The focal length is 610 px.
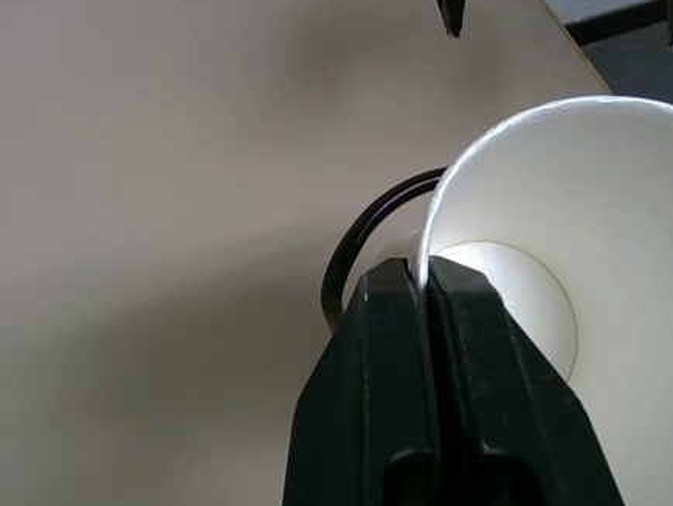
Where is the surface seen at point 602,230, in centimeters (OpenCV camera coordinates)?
(6.0, -0.5, 13.7)

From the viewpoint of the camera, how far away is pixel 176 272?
0.319 metres

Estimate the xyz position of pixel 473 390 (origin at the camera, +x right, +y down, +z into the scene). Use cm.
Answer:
(1.4, 1.4, 6.3)

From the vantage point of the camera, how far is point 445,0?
0.184m

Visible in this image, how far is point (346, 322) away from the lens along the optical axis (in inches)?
2.92

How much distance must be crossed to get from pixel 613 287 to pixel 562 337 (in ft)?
0.067

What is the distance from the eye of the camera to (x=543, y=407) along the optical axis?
0.063 meters

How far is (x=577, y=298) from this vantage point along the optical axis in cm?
15.6

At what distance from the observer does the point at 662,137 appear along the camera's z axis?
0.100 metres

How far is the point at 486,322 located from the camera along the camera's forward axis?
7.1 centimetres

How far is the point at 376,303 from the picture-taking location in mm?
74

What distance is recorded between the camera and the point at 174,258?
322 millimetres

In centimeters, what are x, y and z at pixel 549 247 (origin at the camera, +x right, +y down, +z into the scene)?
(5.4, -0.1, 15.3)
